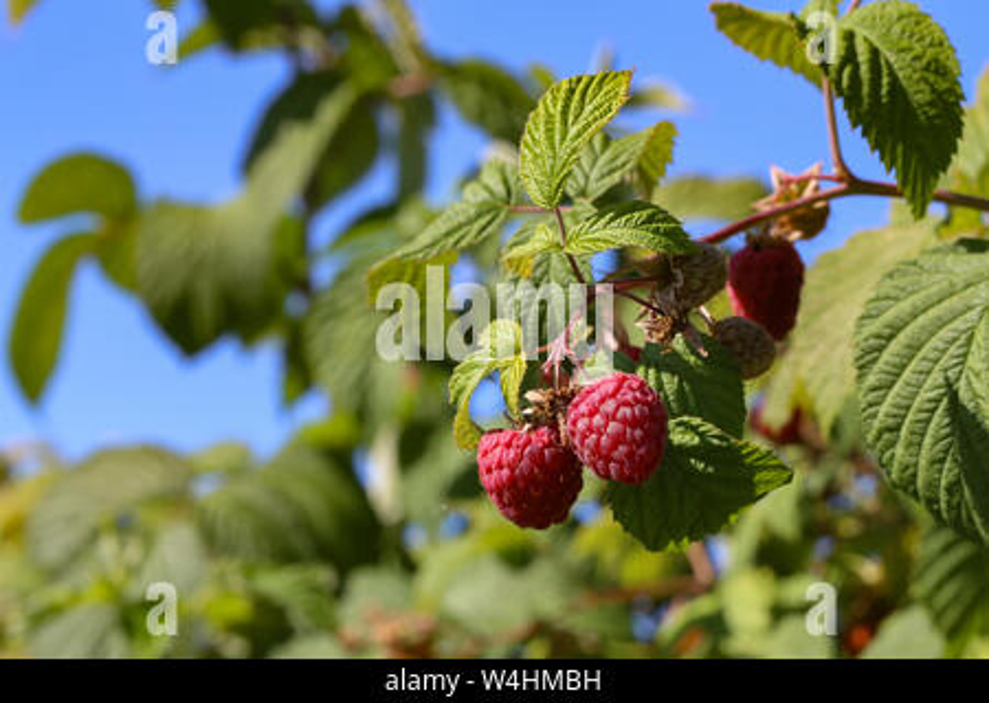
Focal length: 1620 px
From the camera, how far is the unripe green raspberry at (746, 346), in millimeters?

329 mm

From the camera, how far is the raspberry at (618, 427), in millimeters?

294 mm

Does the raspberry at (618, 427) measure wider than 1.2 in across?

no

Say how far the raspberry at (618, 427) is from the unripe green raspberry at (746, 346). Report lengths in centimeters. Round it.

5 cm

